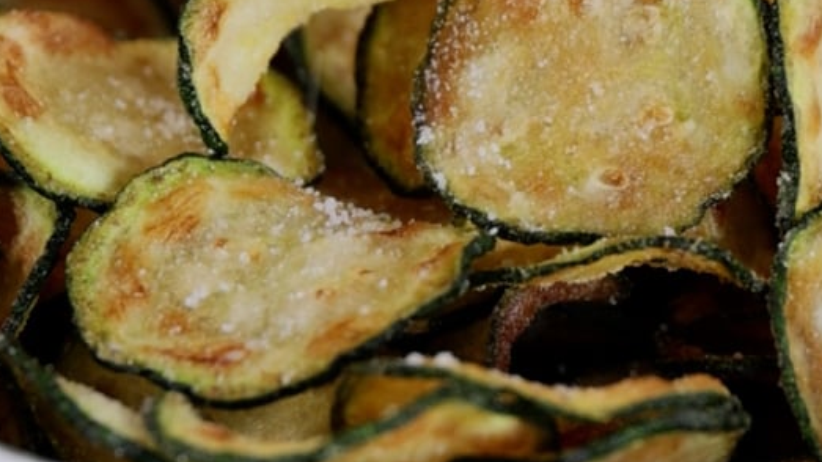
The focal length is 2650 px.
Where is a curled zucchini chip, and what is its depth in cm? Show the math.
Position in the image: (249, 280)
Edges: (69, 283), (462, 274)
Size in the image = √((462 - 69)² + (283 - 274)²) = 393 px
Actual size ≈ 3.6 cm
Depth = focal length × actual size / size in the image = 2650 × 3.6 / 393 = 24.3 cm
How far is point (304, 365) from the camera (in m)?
0.23
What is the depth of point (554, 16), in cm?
26.3
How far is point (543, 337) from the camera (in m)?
0.25
